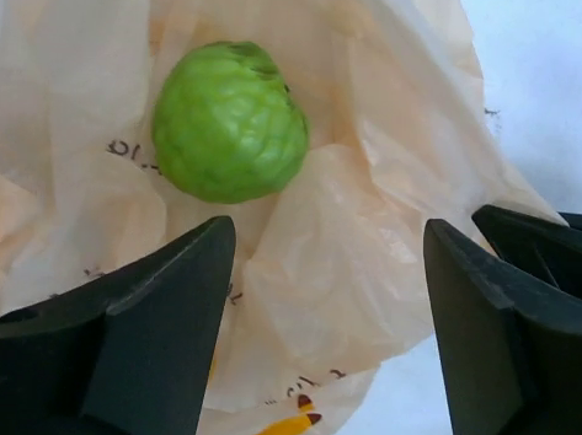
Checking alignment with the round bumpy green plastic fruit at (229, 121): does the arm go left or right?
left
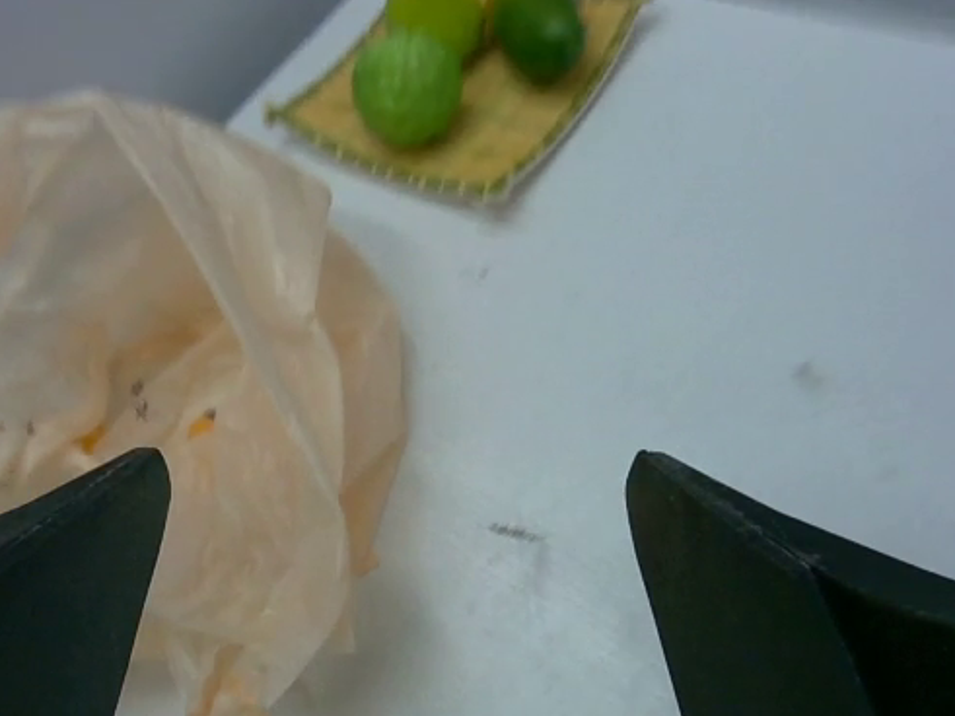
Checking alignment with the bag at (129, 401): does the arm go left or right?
left
